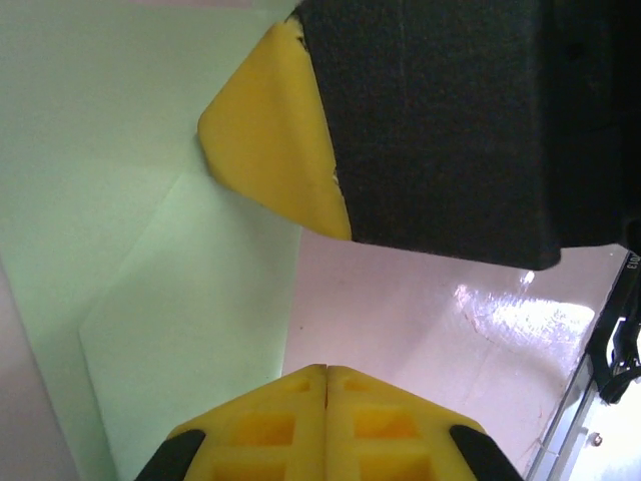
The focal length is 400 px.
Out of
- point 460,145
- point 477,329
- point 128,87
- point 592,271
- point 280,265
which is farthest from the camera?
point 592,271

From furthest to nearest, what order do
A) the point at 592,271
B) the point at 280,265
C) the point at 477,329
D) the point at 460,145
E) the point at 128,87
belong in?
1. the point at 592,271
2. the point at 477,329
3. the point at 280,265
4. the point at 128,87
5. the point at 460,145

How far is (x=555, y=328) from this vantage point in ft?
0.74

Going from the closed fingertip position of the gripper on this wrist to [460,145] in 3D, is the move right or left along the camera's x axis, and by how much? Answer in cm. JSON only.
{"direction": "right", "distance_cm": 1.8}

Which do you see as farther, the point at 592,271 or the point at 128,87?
the point at 592,271

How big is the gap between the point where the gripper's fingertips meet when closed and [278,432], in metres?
0.02

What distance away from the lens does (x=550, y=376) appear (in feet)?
0.75

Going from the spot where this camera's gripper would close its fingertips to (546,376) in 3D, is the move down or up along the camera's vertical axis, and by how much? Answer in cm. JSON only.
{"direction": "down", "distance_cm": 4.4}

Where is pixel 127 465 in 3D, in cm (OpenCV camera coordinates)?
(-4.2, 4.9, 8.4)

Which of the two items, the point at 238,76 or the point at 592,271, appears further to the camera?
the point at 592,271

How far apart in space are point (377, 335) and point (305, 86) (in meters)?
0.09

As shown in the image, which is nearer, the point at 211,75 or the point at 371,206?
the point at 371,206

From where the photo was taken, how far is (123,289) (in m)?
0.08

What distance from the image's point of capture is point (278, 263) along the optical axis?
10.4cm

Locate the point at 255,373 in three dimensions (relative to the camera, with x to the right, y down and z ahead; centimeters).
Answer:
(-1.7, 3.5, 10.2)

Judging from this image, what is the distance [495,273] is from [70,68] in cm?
16.8

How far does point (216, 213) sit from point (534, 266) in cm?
6.6

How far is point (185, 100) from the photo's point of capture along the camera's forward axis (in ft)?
0.28

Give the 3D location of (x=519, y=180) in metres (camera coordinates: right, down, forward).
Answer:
(0.028, -0.008, 0.055)

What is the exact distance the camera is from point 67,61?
0.07 meters

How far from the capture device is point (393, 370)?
13.7 centimetres

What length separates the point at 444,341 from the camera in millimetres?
155

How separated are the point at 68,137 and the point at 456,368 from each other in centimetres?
15.5

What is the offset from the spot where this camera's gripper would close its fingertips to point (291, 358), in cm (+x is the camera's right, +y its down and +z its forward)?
(-1.0, -0.2, 1.6)

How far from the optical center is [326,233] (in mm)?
66

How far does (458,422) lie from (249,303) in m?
0.06

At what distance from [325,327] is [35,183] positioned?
0.256 feet
